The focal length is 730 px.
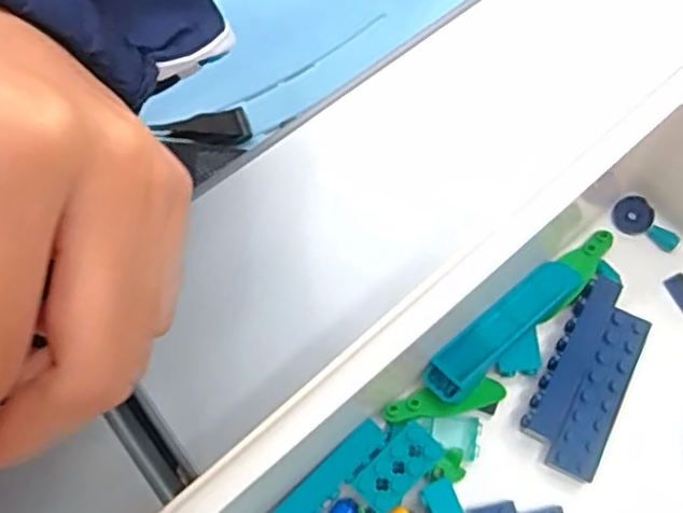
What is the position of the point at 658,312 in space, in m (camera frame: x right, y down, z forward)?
(0.123, 0.021, 0.283)

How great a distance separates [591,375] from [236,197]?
155mm

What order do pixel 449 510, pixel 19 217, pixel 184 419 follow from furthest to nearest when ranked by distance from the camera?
1. pixel 184 419
2. pixel 449 510
3. pixel 19 217

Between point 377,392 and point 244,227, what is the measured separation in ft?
0.29

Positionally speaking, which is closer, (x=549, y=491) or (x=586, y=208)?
(x=549, y=491)

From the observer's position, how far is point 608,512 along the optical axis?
0.858 feet

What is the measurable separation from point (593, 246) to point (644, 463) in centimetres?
8.3

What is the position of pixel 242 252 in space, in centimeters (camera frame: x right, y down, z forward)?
(-4.0, -0.2, 29.8)

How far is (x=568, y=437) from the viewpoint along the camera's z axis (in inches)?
10.35

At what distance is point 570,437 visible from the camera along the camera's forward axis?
26.3 centimetres

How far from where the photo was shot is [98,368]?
14.7 centimetres

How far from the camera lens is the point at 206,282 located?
294 mm

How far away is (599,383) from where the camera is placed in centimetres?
26.7

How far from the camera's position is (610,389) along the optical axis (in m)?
0.27

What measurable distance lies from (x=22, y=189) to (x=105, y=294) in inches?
1.03

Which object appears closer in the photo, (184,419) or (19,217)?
(19,217)

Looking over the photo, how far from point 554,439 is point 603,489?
0.086ft

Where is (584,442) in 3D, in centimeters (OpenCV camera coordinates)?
(8.7, 6.6, 26.2)

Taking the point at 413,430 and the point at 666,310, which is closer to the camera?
the point at 413,430

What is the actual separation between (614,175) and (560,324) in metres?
0.07

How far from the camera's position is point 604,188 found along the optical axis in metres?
0.29

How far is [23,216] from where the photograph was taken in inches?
5.36

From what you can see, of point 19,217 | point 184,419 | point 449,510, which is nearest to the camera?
point 19,217
